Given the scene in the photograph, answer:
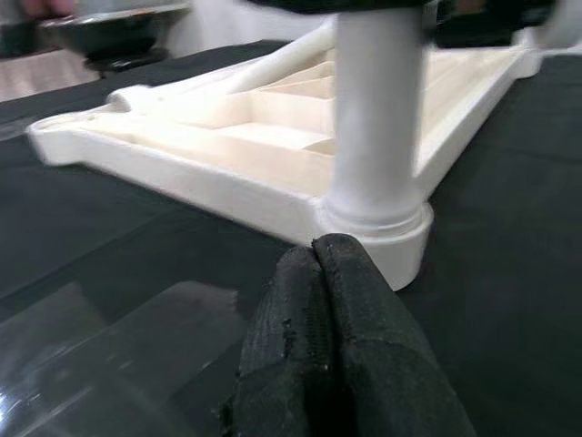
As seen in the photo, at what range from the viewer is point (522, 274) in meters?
0.18

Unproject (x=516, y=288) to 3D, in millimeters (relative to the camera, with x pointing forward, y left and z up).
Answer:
(171, -103, -32)

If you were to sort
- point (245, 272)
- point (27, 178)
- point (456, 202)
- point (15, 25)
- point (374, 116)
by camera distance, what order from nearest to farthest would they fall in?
point (374, 116), point (245, 272), point (456, 202), point (27, 178), point (15, 25)

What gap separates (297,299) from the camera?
0.07 metres

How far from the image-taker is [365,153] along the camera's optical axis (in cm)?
13.9

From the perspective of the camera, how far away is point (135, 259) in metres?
0.21

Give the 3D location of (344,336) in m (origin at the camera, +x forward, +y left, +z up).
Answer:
(0.062, -0.008, -0.020)

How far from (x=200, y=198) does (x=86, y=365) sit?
117mm

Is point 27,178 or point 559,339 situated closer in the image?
point 559,339

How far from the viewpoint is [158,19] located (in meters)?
0.94

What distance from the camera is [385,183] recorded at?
14.4 centimetres

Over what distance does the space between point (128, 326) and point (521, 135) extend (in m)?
0.34

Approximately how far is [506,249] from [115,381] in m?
0.19

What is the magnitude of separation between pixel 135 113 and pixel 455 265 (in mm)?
282

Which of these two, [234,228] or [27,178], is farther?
[27,178]

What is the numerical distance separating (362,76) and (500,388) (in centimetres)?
12.0

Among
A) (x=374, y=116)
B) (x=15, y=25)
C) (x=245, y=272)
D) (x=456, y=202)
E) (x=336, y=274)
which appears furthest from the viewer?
(x=15, y=25)

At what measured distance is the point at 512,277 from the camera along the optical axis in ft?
0.58

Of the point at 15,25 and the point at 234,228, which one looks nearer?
the point at 234,228

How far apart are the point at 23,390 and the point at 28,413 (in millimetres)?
13

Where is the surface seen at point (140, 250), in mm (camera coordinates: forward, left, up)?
(215, 90, -19)

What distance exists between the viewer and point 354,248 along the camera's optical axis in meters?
0.09

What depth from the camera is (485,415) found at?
12.3 cm
